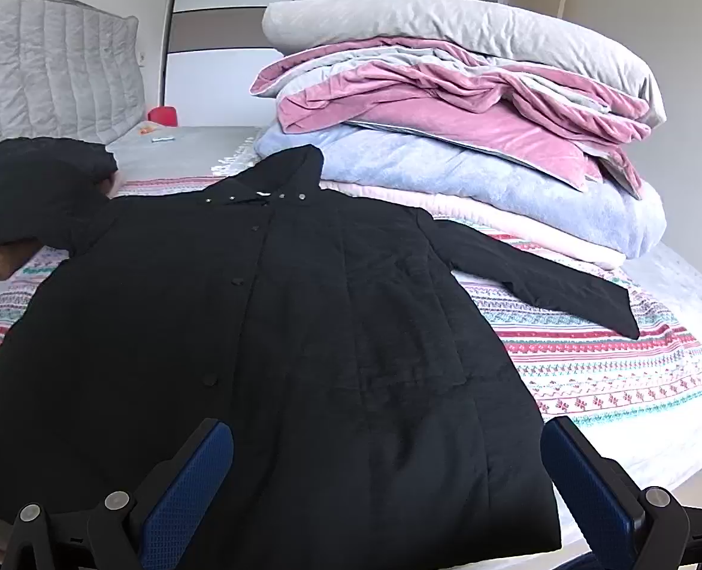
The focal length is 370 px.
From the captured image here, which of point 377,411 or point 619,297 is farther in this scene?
point 619,297

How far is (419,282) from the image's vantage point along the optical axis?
1.554ft

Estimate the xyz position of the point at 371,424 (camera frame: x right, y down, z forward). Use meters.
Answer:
(0.014, 0.104, 0.262)

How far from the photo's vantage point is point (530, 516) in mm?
197

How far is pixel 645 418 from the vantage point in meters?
0.333

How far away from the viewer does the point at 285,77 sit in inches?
29.40

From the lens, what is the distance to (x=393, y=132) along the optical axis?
75.7 cm

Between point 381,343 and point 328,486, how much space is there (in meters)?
0.161

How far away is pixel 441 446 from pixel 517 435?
6.8 centimetres

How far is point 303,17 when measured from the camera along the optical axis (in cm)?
66.9

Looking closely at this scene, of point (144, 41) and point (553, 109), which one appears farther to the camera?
point (144, 41)

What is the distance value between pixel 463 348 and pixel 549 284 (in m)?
0.277

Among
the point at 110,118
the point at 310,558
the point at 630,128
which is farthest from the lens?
the point at 110,118

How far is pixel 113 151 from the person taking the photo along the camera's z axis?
1.113 meters

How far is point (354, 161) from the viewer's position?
0.761 meters

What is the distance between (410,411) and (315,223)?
38.4cm

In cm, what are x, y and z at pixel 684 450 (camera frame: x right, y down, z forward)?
(44.3, 21.7, 30.3)

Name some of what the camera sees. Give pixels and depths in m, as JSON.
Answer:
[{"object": "patterned blanket", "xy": [597, 360], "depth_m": 0.408}]
